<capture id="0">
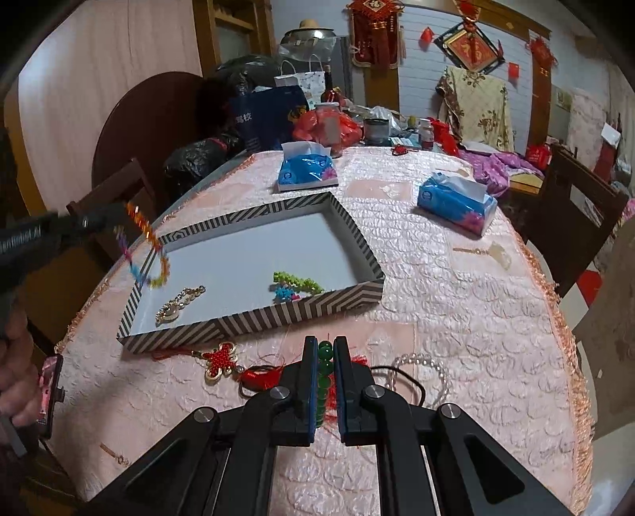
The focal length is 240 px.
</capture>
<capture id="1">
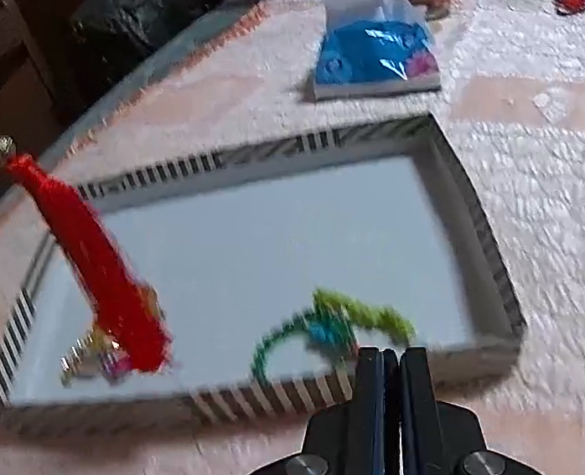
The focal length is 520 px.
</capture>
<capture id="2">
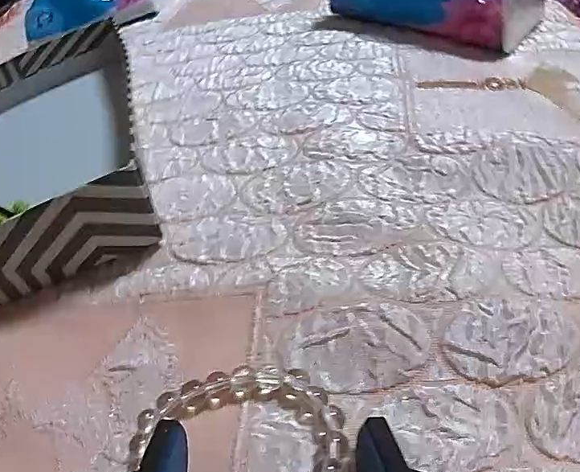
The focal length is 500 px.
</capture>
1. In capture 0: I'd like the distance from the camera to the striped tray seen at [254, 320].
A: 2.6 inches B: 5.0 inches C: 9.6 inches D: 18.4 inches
C
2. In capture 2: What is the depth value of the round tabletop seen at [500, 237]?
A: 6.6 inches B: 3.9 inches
A
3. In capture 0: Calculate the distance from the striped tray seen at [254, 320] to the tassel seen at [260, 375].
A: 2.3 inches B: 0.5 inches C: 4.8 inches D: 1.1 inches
A
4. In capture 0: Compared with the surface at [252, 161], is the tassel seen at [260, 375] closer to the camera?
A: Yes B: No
A
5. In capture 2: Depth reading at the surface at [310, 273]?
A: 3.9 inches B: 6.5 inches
B
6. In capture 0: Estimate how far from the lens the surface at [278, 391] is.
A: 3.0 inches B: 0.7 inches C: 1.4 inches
A
